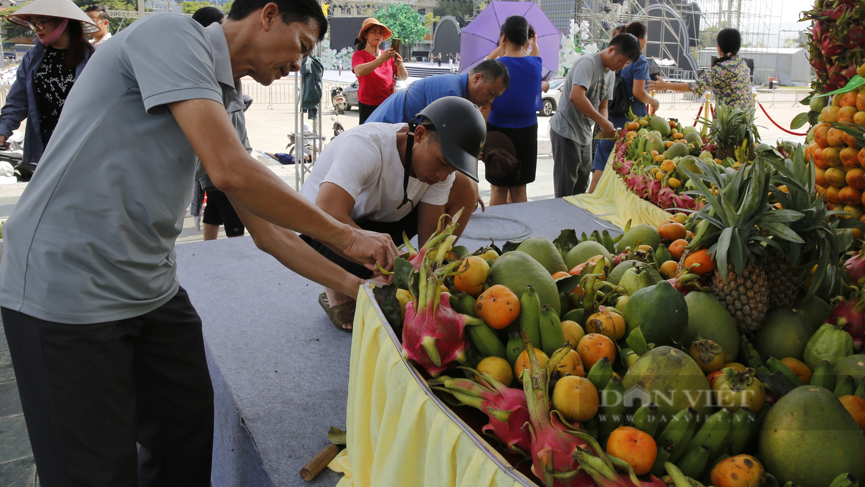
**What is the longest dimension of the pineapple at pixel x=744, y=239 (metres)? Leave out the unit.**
0.39

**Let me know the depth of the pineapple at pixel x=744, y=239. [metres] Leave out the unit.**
1.68

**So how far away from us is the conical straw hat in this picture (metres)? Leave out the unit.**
3.18

